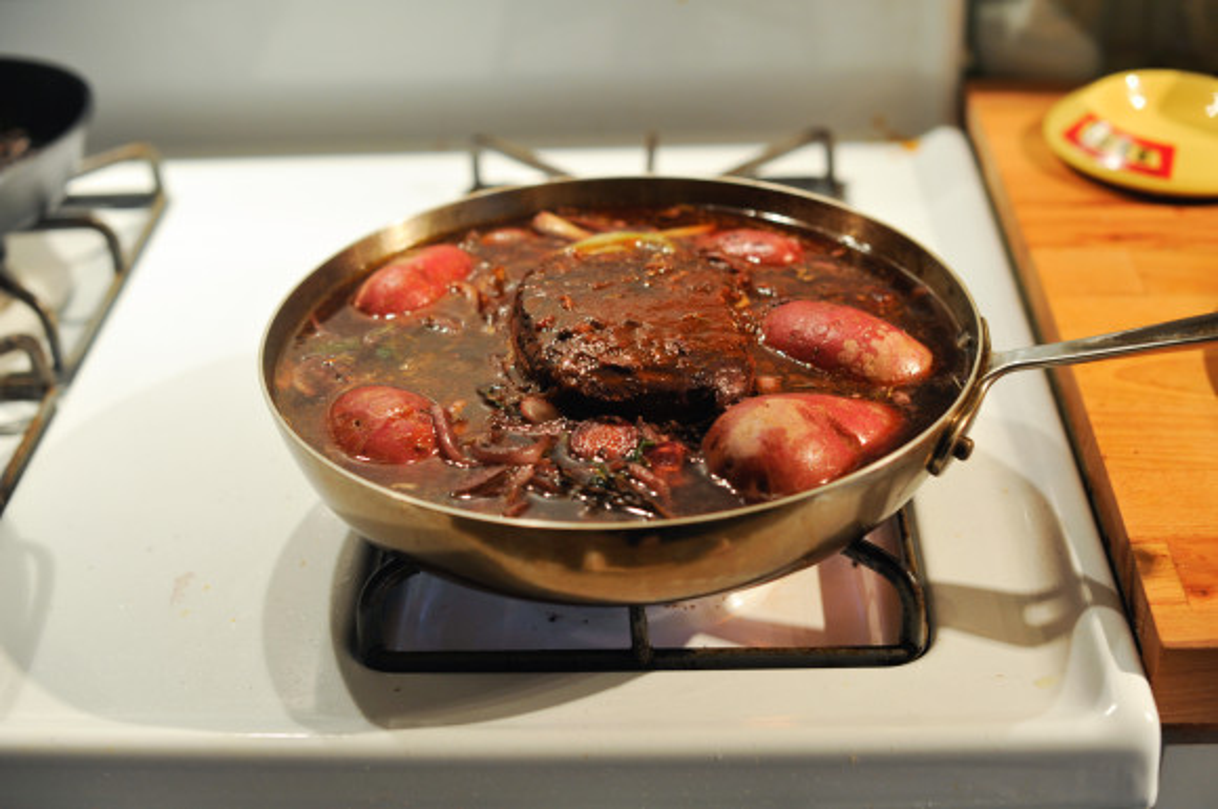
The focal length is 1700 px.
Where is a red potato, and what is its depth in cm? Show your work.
Pixel: (796, 442)
Endpoints: (706, 457), (901, 423)
Apparent size = √((901 - 706)² + (457 - 423)²) = 198 px
Physical size ≈ 7.4 cm
Distance from the camera = focal length · physical size / apparent size = 1700 · 7.4 / 198 = 63.5 cm
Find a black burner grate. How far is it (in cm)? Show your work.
Pixel: (637, 618)
Endpoints: (355, 639), (927, 618)
Apparent size = √((927 - 355)² + (639 - 618)²) = 572 px
Physical size ≈ 22.1 cm
Distance from the camera = focal length · physical size / apparent size = 1700 · 22.1 / 572 = 65.7 cm
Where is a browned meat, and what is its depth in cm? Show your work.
Pixel: (633, 333)
Endpoints: (513, 312), (750, 358)
Apparent size = √((750 - 513)² + (358 - 312)²) = 241 px
Physical size ≈ 9.8 cm
Distance from the camera = focal length · physical size / apparent size = 1700 · 9.8 / 241 = 69.1 cm
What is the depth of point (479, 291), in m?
0.758
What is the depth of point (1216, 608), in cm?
64.4
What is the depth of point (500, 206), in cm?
80.2
